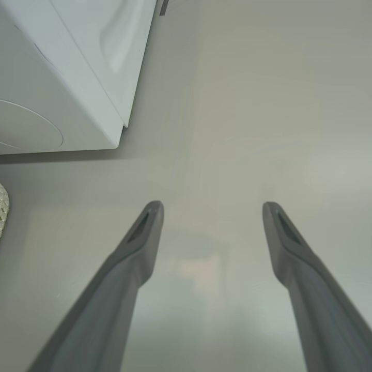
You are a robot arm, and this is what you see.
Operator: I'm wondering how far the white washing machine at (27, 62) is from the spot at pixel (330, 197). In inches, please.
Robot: about 13.5 inches
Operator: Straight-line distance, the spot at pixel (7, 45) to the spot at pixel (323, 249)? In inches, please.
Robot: about 14.2 inches
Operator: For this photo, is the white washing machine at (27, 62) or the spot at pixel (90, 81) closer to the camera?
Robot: the white washing machine at (27, 62)
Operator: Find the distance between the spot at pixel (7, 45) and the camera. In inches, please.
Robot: about 9.0 inches
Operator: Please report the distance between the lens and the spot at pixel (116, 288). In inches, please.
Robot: about 2.8 inches
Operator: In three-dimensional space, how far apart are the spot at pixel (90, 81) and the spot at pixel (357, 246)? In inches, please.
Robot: about 14.0 inches
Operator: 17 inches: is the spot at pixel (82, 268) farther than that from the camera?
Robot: no
